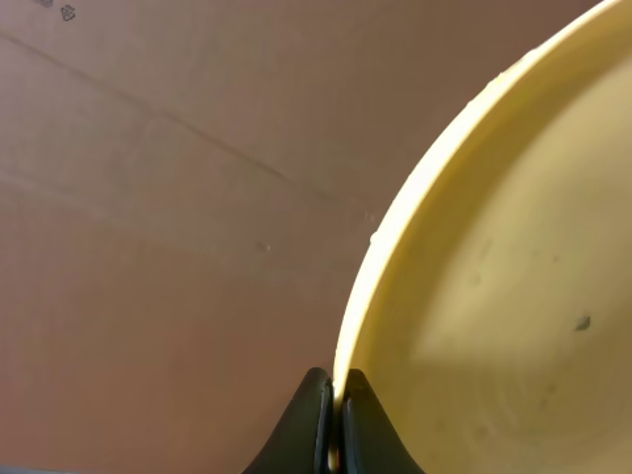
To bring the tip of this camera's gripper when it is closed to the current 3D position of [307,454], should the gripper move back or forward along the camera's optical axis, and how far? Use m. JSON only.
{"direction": "back", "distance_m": 0.035}

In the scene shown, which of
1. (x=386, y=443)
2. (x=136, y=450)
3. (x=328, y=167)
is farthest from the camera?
(x=136, y=450)

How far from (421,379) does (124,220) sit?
0.501 m

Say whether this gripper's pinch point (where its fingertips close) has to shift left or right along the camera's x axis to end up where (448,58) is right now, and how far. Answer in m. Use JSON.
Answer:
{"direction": "right", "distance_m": 0.147}

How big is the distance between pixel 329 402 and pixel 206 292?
54.8 cm

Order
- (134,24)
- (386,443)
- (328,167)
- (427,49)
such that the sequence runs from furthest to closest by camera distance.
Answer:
(328,167) → (427,49) → (134,24) → (386,443)

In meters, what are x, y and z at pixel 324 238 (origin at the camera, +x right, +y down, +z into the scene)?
(0.012, 0.003, 0.584)

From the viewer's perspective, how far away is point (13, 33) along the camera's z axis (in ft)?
1.356

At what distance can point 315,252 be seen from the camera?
0.594 metres

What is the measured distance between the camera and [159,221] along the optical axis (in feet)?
1.763

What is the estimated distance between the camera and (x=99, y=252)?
0.548 meters

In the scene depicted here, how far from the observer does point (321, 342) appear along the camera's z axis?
0.692 m

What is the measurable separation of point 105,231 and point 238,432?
46.6cm

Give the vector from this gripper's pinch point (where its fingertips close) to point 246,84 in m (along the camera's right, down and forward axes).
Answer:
(-0.078, -0.198, 0.371)

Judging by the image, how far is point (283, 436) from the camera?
6.3 cm

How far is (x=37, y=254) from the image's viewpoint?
1.765ft

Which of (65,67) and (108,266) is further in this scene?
(108,266)

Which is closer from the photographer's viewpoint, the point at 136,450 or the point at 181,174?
the point at 181,174

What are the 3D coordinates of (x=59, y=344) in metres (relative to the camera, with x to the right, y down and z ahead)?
(-0.364, 0.153, 0.620)

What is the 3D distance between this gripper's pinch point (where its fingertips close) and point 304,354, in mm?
628

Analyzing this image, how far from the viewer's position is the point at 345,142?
0.514 m

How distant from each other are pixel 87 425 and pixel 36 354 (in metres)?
0.178

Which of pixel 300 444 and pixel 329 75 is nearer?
pixel 300 444

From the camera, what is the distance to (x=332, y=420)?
8.2 centimetres

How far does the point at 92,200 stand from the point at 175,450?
0.523m

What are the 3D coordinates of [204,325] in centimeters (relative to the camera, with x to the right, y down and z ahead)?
(-16.3, 13.1, 63.8)

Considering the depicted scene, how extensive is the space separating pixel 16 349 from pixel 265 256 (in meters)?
0.376
